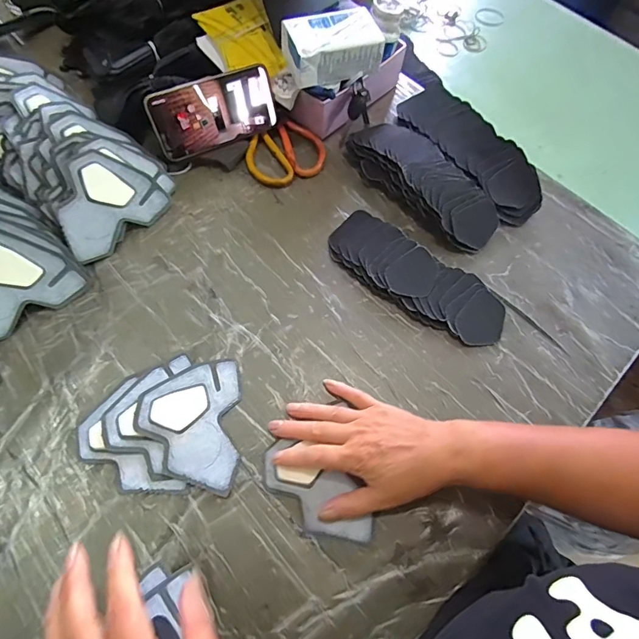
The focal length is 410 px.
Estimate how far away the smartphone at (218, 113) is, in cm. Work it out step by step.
Edge pixels: (153, 131), (272, 94)
True span across the view ≈ 15.6 cm
Apparent span = √((272 − 153)² + (131 − 94)²) = 125 px
Depth = focal length × true span ÷ apparent span = 410 × 15.6 ÷ 125 = 51.2 cm
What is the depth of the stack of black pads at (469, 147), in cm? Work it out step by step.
Edge pixels: (415, 94), (538, 210)
True span across the view ≈ 22.3 cm
Apparent span = √((538 − 415)² + (210 − 94)²) = 169 px
Depth = focal length × true span ÷ apparent span = 410 × 22.3 ÷ 169 = 54.1 cm
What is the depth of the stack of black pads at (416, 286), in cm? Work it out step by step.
Edge pixels: (333, 231), (502, 333)
True span across the view ≈ 22.7 cm
Apparent span = √((502 − 333)² + (333 − 231)²) = 197 px
Depth = focal length × true span ÷ apparent span = 410 × 22.7 ÷ 197 = 47.2 cm
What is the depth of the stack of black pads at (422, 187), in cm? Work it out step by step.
Edge pixels: (352, 133), (492, 236)
True span across the view ≈ 21.9 cm
Apparent span = √((492 − 352)² + (236 − 133)²) = 174 px
Depth = focal length × true span ÷ apparent span = 410 × 21.9 ÷ 174 = 51.6 cm
